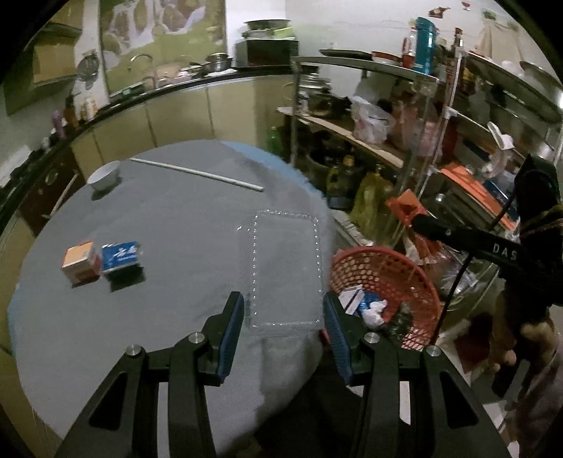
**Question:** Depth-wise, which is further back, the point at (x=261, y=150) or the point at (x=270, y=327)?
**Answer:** The point at (x=261, y=150).

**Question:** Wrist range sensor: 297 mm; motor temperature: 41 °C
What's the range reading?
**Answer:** The wrist range sensor reads 297 mm.

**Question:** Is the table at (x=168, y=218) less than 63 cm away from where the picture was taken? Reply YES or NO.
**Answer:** YES.

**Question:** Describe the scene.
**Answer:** This is a kitchen seen from above a large table with two small boxes and a bowl on it. Metal shelves crowded with pots, bottles and other items stand to the right, and a counter runs along the back. Black gripper fingers reach in from the bottom of the view.

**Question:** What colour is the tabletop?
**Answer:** The tabletop is grey.

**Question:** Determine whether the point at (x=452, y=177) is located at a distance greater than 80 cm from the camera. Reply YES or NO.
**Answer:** NO.

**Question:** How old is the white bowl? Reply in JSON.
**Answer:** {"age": null, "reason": "The photo can't show how old the bowl is."}

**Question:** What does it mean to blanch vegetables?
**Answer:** Boil briefly, then chill in ice water.

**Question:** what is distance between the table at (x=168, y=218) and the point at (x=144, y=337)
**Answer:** 23.5 cm.

